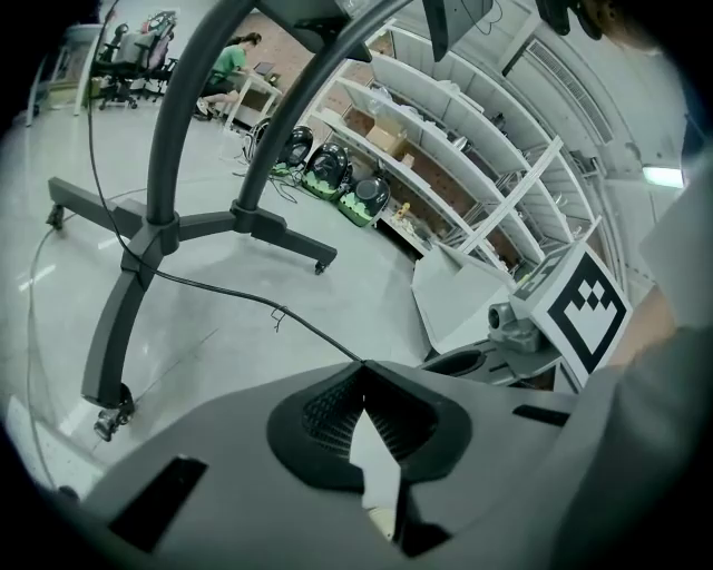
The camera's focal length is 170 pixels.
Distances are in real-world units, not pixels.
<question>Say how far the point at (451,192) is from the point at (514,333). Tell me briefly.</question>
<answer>They're about 225.9 cm apart.</answer>
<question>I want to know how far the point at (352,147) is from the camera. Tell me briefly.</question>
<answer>Around 180.6 cm.</answer>
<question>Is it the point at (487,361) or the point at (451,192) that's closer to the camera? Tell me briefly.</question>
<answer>The point at (487,361).</answer>
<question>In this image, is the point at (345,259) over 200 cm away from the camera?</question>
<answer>No.</answer>
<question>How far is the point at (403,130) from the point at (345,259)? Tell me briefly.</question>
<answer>Close to 130.8 cm.</answer>
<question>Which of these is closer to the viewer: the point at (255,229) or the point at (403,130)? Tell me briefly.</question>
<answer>I'd say the point at (255,229).</answer>
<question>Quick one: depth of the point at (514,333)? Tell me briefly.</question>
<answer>Looks like 9.2 cm.</answer>
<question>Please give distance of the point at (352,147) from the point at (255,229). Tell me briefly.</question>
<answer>~212.5 cm</answer>
